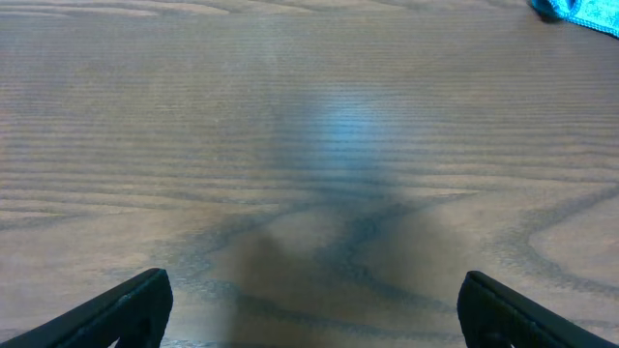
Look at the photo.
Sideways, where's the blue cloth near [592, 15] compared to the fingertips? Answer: right: 25.0 centimeters
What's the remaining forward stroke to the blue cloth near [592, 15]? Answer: 24.1 centimeters
